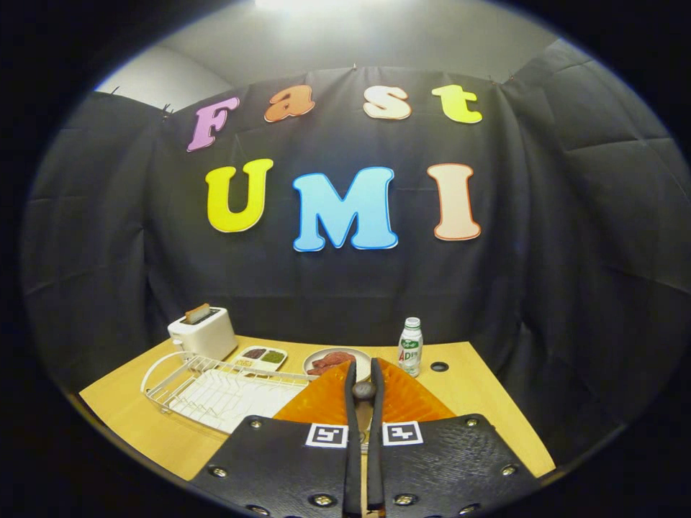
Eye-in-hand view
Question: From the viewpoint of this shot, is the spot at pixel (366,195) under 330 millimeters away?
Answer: nope

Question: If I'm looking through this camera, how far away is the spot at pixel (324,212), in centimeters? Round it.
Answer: 77 centimeters

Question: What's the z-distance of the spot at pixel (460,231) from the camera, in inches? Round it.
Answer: 28 inches

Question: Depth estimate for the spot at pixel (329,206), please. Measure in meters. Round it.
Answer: 0.77 meters

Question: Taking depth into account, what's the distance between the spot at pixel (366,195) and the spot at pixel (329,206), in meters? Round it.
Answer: 0.13 meters

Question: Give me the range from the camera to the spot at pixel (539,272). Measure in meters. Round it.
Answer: 0.62 meters

